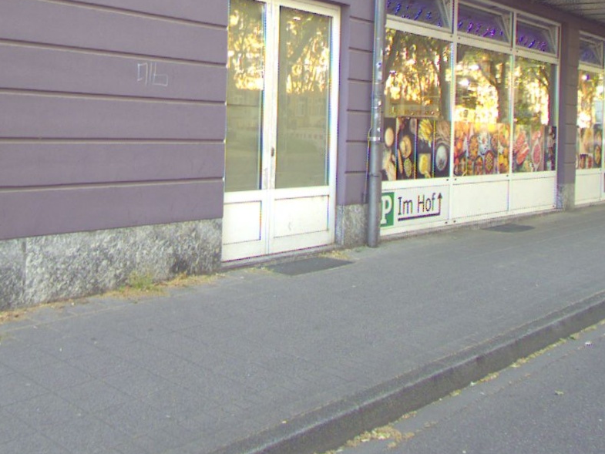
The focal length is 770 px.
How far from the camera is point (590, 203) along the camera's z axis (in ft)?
48.0

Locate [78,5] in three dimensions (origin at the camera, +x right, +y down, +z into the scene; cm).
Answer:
(-154, -148, 505)

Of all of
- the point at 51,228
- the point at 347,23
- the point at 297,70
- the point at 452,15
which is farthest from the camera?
the point at 452,15

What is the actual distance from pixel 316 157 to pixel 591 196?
8.56 metres

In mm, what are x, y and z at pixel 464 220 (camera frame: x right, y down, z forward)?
(2007, -109, 10569)

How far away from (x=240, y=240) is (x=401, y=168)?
2963 millimetres

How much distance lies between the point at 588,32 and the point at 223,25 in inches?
413

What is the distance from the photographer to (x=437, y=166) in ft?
32.8

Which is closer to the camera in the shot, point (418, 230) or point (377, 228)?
point (377, 228)

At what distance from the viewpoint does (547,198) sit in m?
13.3

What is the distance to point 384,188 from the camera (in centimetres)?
880

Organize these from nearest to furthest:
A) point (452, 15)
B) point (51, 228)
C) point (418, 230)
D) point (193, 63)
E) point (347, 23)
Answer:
point (51, 228) → point (193, 63) → point (347, 23) → point (418, 230) → point (452, 15)

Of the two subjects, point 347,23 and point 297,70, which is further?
point 347,23

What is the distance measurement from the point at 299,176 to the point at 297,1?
5.46 ft

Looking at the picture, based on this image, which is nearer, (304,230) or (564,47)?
(304,230)

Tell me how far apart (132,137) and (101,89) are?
0.47m

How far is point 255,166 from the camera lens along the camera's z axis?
717 cm

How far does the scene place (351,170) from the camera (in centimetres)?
821

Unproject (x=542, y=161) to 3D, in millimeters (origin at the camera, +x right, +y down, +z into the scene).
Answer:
(3653, -1037, 13024)

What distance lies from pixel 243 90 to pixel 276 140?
0.62 meters

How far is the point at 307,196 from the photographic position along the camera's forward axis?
784 centimetres

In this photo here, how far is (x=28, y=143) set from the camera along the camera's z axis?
4.84m

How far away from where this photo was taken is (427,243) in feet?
29.4
